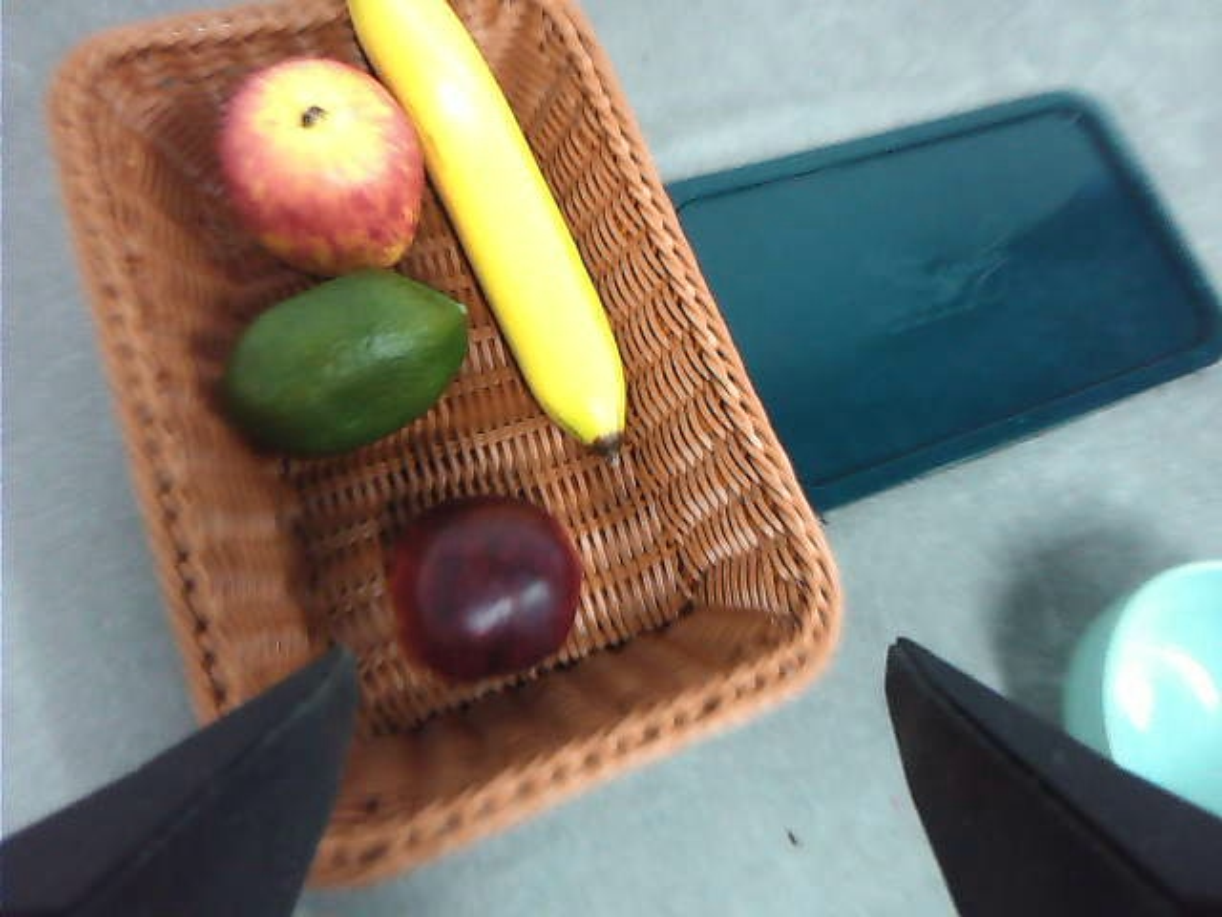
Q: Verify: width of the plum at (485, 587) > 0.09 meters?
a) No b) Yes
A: a
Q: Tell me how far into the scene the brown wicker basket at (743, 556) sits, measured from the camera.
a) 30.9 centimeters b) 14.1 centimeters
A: a
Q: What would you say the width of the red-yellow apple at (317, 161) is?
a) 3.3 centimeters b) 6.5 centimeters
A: b
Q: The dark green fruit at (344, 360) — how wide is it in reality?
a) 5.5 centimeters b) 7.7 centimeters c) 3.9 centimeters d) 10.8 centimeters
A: a
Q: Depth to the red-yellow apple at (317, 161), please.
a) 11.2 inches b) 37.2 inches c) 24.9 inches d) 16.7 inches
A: a
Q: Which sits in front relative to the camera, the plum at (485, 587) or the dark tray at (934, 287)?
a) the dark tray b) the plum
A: b
